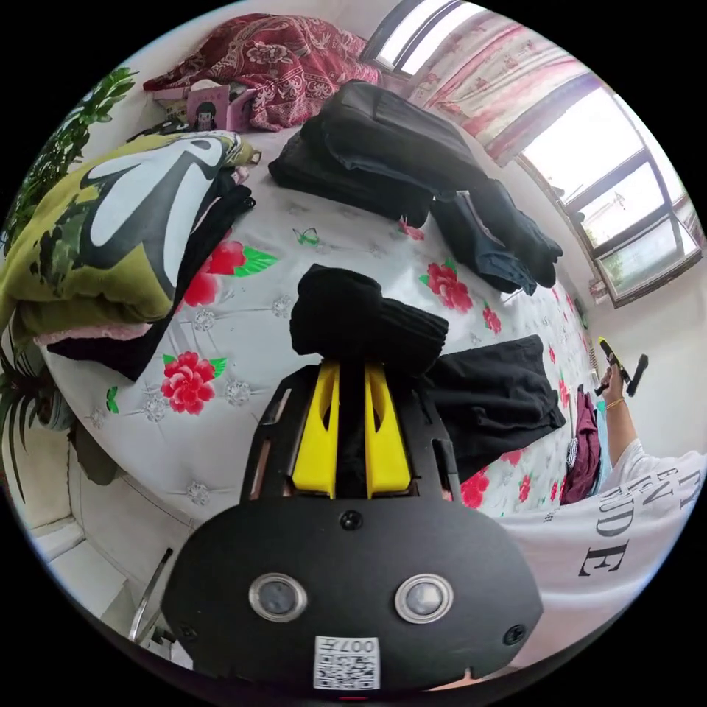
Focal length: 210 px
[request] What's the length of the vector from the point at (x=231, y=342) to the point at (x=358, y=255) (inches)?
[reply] 10 inches or so.
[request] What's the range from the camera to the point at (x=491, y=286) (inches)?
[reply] 20 inches, roughly.
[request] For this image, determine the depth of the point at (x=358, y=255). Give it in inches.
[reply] Looks like 13 inches.
